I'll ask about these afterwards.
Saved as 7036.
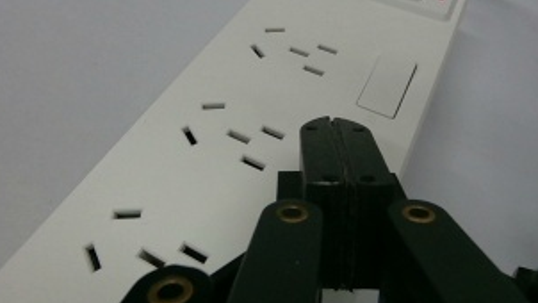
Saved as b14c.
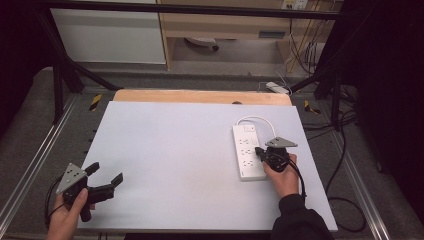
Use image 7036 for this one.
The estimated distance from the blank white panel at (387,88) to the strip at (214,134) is 2.4 inches.
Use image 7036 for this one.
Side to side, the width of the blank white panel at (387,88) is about 0.5 inches.
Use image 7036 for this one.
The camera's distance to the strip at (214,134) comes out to 4.9 inches.
